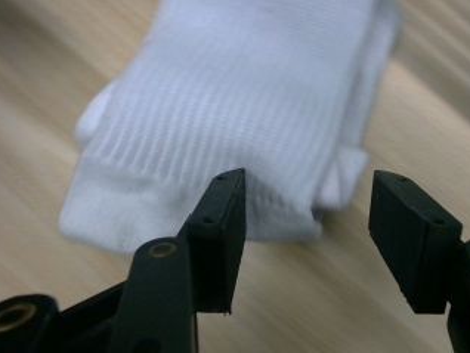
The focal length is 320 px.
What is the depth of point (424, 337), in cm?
13.2
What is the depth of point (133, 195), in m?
0.09
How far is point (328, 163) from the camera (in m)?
0.10
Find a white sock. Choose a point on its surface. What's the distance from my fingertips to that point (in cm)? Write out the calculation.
Where the fingertips would meet: at (307, 194), depth ~ 11.2 cm
White sock: at (241, 90), depth ~ 11.0 cm
Forward = object depth - fingertip depth = 11.0 - 11.2 = -0.2 cm
Right of the fingertips ~ -2.3 cm
Down from the fingertips ~ -3.5 cm
Total distance = sqrt(forward**2 + right**2 + down**2) = sqrt((-0.2)**2 + (-2.3)**2 + (-3.5)**2) = 4.2 cm
